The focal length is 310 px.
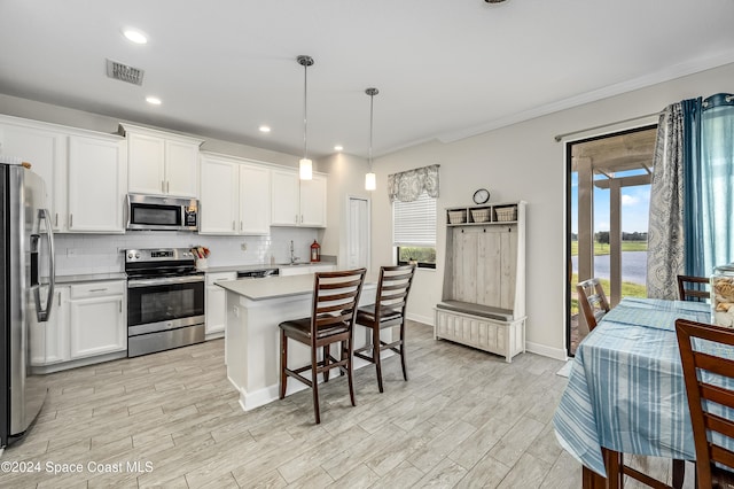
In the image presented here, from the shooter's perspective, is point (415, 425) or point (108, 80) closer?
point (415, 425)

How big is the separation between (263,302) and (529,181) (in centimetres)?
317

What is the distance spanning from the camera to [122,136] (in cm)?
370

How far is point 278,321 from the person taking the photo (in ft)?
8.43

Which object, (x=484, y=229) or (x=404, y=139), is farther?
(x=404, y=139)

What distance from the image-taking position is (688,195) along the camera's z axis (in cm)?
254

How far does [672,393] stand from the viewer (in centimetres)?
109

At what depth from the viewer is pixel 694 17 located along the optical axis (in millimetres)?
2057

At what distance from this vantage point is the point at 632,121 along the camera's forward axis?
2.94m

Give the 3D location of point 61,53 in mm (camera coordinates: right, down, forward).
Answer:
(-2434, -1521, 2480)

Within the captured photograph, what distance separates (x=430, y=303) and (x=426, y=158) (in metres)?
2.20

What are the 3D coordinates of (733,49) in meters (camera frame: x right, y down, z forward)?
(2.80, -1.49, 2.38)

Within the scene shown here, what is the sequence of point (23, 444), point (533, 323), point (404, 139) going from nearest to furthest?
1. point (23, 444)
2. point (533, 323)
3. point (404, 139)

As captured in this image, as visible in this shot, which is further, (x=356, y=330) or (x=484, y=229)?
(x=484, y=229)

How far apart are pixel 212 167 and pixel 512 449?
4447mm

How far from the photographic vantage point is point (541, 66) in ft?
8.68

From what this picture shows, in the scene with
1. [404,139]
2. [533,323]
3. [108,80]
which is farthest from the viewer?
[404,139]

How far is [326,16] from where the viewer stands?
209 cm

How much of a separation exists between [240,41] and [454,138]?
9.62 ft

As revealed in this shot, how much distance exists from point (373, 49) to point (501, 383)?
307 cm

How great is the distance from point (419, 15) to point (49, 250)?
3166mm

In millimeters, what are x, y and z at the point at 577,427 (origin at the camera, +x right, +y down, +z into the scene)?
(833, 724, 1232)

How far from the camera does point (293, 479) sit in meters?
1.72
